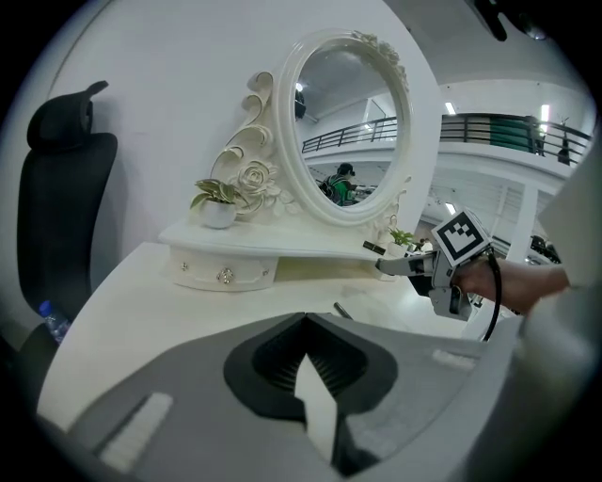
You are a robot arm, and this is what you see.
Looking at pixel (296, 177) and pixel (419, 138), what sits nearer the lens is pixel (296, 177).
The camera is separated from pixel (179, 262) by 16.8 cm.
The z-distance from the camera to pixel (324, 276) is 37.2 cm.
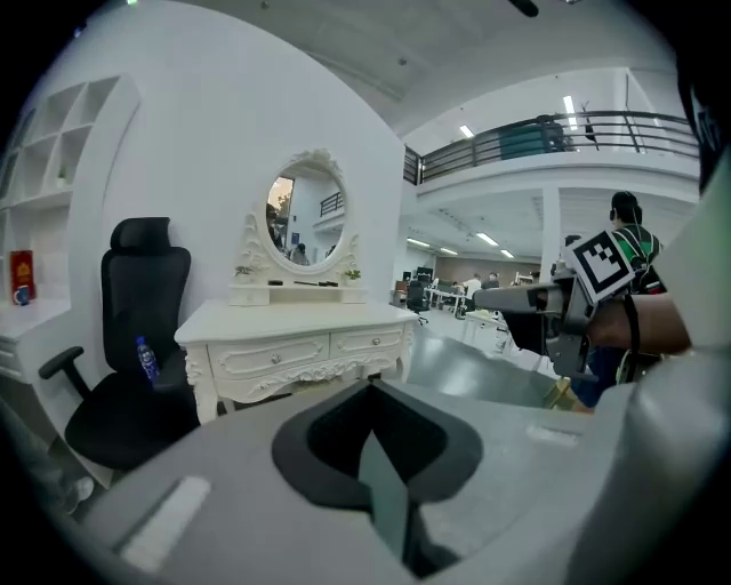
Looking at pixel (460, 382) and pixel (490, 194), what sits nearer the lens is pixel (460, 382).
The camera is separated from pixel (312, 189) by 86.9 cm.
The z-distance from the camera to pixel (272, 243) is 76.3 cm.
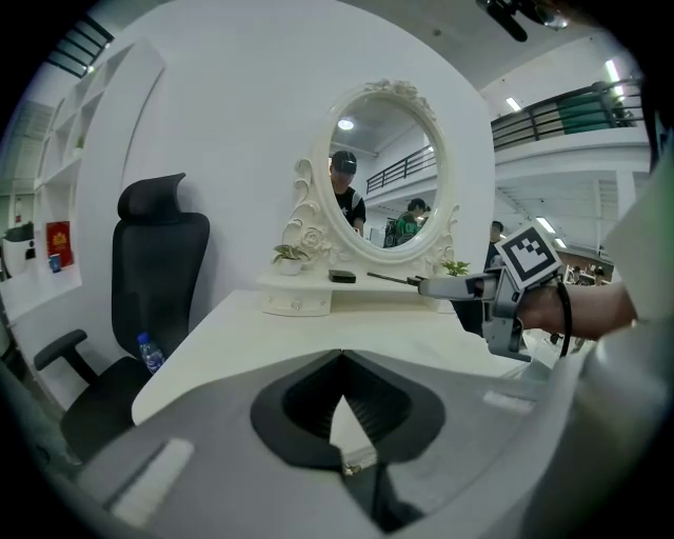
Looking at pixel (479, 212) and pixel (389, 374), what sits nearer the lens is pixel (389, 374).
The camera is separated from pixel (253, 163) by 44.0 cm.
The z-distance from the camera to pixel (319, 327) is 35.1 cm.
